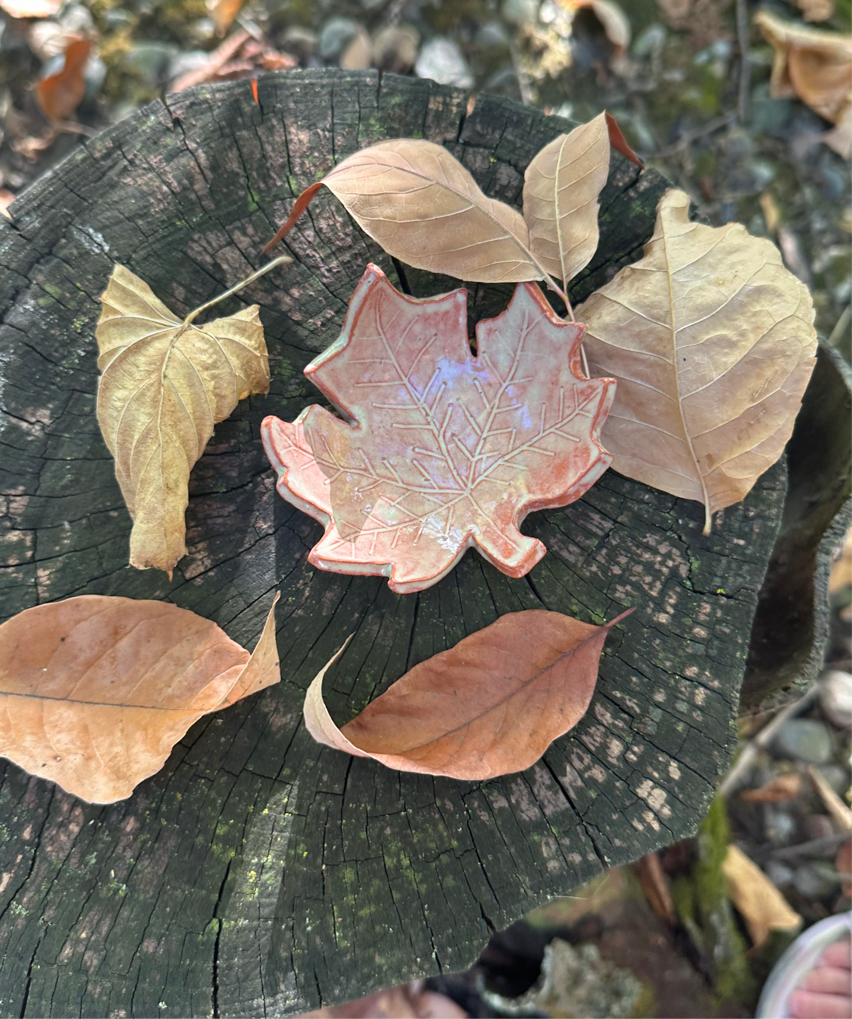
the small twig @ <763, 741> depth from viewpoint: 15.4 inches.
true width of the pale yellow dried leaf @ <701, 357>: 2.4 inches.
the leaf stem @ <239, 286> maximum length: 1.4 inches.
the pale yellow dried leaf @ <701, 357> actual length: 3.6 inches.
